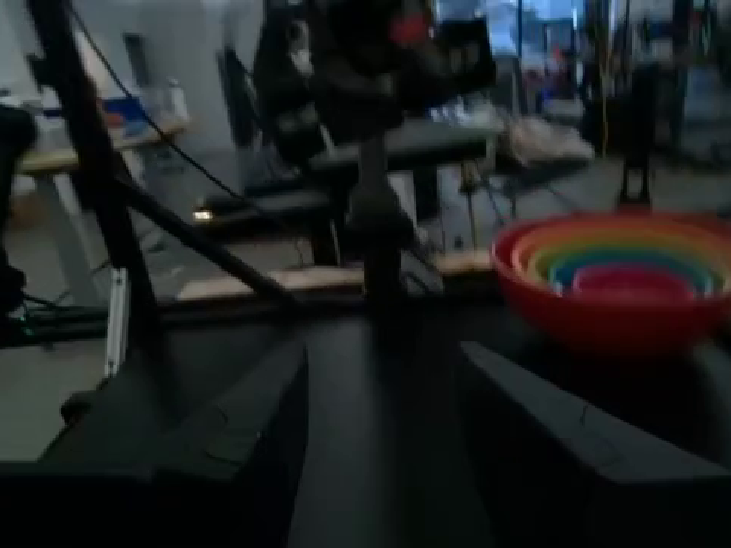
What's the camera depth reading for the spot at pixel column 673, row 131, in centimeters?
Approximately 368.5 cm.

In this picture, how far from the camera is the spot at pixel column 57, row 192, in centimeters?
The spot at pixel column 57, row 192 sits about 239.7 cm away.

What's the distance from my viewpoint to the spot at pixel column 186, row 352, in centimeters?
I'd say 64.9 cm.

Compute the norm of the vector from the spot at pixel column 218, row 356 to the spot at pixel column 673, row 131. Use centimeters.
Approximately 403.1 cm.

